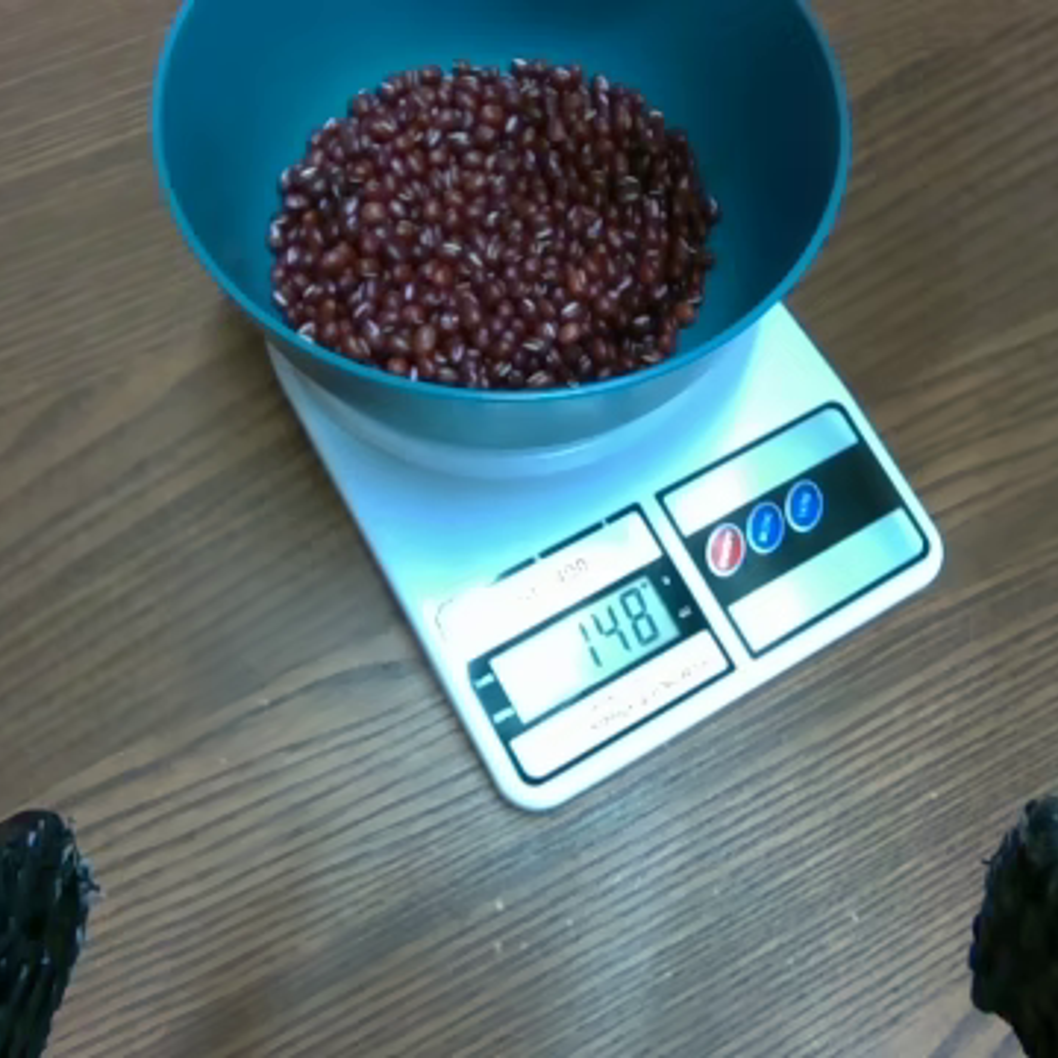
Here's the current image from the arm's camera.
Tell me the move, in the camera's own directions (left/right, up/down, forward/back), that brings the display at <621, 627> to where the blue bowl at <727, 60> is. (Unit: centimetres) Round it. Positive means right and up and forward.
(3, 16, 0)
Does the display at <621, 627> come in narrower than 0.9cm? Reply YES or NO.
NO
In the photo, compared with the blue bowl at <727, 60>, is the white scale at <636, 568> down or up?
down
